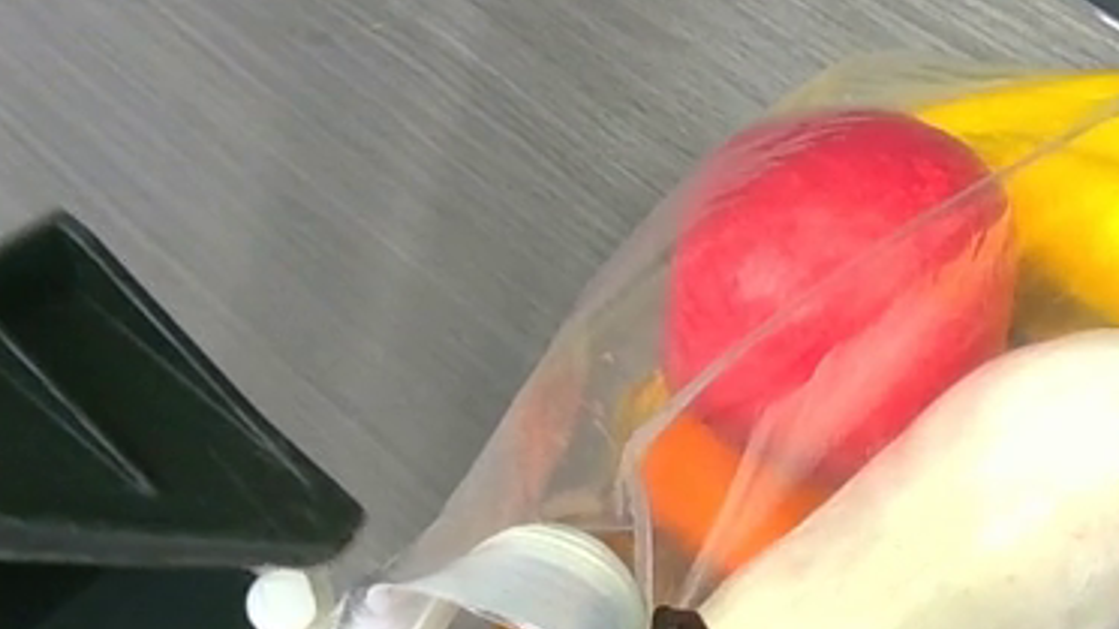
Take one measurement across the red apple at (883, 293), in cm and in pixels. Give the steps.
Real span ≈ 6.7 cm
Edges: (669, 293), (1012, 293)
Span in pixels = 1012 − 669 = 343 px
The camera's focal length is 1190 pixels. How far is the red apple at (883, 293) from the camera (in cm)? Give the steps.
Depth = focal length × real span ÷ span in pixels = 1190 × 6.7 ÷ 343 = 23.2 cm
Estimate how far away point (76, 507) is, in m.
0.202
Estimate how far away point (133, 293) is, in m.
0.221
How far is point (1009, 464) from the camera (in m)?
0.193
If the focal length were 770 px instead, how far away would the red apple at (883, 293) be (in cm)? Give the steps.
Depth = focal length × real span ÷ span in pixels = 770 × 6.7 ÷ 343 = 15.0 cm
